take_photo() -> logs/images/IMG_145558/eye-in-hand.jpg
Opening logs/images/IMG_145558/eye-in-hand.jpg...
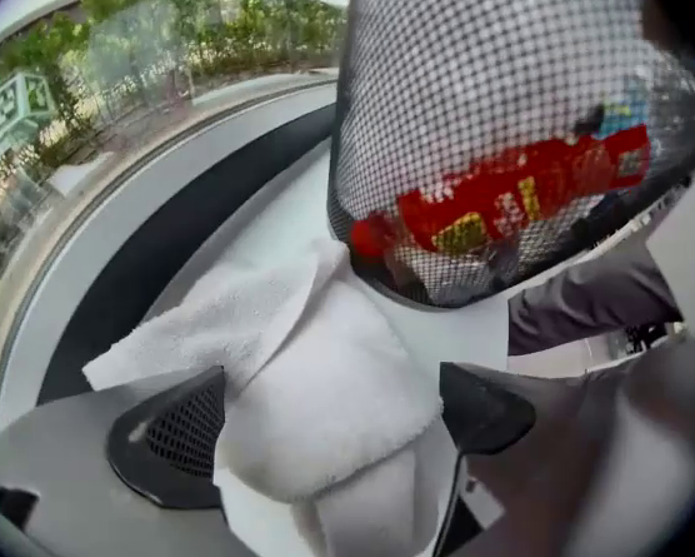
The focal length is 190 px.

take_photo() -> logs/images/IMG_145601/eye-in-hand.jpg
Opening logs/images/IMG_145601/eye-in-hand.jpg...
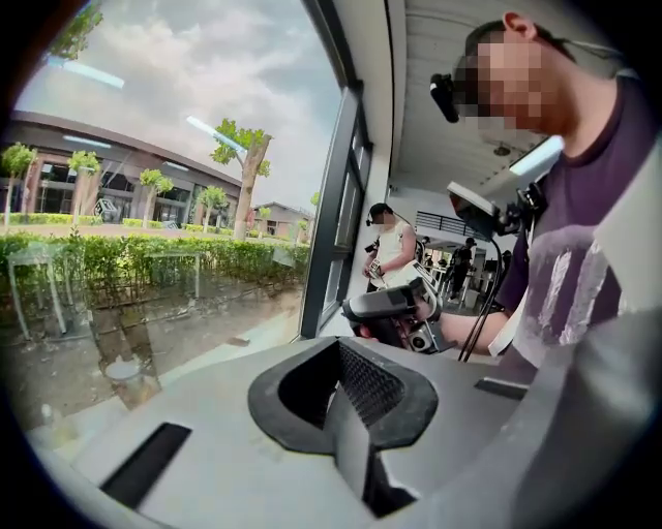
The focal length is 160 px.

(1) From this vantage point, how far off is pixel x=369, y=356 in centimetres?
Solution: Approximately 7.8 centimetres
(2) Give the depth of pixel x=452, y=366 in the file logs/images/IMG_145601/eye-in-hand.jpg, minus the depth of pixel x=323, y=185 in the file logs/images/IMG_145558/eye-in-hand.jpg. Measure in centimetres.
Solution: -15.2 centimetres
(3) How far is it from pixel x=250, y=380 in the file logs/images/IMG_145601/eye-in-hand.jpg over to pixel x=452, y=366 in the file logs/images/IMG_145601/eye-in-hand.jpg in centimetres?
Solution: Approximately 9.9 centimetres
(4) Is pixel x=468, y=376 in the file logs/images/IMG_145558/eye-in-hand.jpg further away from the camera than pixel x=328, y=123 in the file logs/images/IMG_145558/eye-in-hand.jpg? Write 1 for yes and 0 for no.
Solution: 0
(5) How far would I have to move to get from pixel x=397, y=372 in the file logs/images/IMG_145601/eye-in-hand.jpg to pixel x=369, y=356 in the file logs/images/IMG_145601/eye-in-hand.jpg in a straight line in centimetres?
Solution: Approximately 1.8 centimetres
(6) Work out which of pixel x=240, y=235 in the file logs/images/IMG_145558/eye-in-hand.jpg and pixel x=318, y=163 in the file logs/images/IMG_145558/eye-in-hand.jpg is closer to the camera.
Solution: Pixel x=240, y=235 in the file logs/images/IMG_145558/eye-in-hand.jpg
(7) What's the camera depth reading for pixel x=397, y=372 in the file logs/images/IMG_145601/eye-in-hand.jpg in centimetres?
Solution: Approximately 6.3 centimetres
